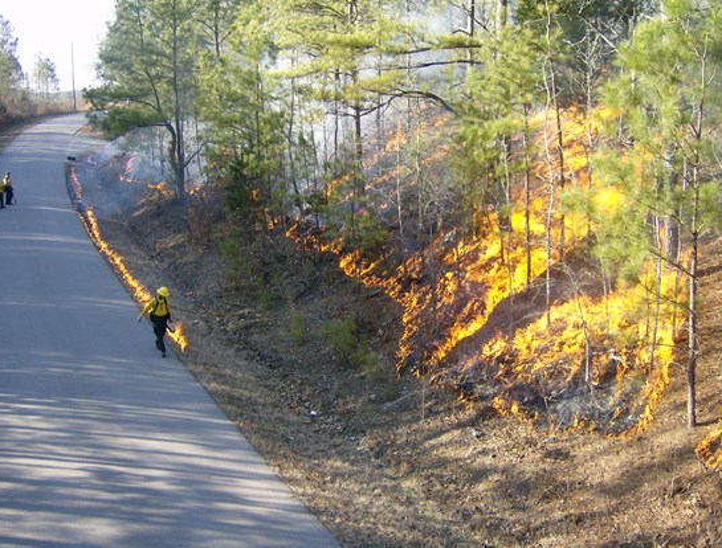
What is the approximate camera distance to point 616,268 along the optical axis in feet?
42.2

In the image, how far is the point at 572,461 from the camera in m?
10.2

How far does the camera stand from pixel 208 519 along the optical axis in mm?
8659

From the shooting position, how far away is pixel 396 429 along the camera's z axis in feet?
41.4

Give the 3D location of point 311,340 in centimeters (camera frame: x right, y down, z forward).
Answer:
(-113, 154, 1700)

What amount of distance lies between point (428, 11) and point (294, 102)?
7303mm

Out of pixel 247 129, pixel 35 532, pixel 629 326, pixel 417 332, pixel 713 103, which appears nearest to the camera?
pixel 35 532

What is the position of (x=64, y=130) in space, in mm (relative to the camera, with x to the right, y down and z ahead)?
(-22806, -11048, 56248)

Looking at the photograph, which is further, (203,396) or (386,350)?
(386,350)

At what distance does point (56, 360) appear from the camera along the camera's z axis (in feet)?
45.0

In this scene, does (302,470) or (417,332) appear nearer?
(302,470)

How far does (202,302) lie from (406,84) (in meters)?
8.49

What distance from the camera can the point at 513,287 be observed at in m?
14.7

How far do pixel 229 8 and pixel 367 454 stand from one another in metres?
24.1

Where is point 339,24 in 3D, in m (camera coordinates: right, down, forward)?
(-0.60, -7.05, 20.91)

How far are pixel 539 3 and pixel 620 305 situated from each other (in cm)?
626

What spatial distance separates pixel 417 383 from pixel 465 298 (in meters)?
2.44

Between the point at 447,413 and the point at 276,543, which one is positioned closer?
the point at 276,543

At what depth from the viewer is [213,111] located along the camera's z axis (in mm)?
23054

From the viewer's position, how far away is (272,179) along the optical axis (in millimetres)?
23734

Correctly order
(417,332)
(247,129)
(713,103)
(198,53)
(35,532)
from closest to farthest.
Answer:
(35,532) → (713,103) → (417,332) → (247,129) → (198,53)

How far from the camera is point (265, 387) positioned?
47.3ft

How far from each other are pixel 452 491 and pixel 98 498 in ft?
15.5
